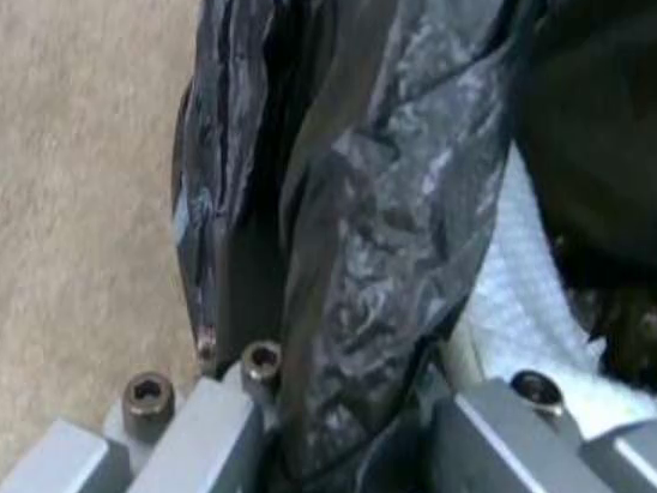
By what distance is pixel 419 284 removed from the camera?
86 millimetres

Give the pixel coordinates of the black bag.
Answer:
(387, 184)

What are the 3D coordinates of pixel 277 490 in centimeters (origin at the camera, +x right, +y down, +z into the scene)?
(-0.8, 2.9, 9.3)

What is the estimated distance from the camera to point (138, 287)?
0.328 metres

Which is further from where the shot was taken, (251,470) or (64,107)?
(64,107)

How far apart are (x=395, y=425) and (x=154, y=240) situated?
0.865ft

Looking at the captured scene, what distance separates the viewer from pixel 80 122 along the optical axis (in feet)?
1.021

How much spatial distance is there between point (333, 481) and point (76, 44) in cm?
28.2

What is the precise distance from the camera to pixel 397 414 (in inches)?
3.58

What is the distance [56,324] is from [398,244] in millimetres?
282

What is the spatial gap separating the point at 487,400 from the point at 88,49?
11.25 inches

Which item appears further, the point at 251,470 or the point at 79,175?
the point at 79,175

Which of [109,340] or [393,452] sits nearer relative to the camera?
[393,452]

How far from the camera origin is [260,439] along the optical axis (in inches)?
3.65

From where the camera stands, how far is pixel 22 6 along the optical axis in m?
0.296

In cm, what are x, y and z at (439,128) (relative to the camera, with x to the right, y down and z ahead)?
(1.5, -1.2, 8.4)

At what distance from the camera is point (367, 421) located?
0.088 m

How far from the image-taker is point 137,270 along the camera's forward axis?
1.074ft
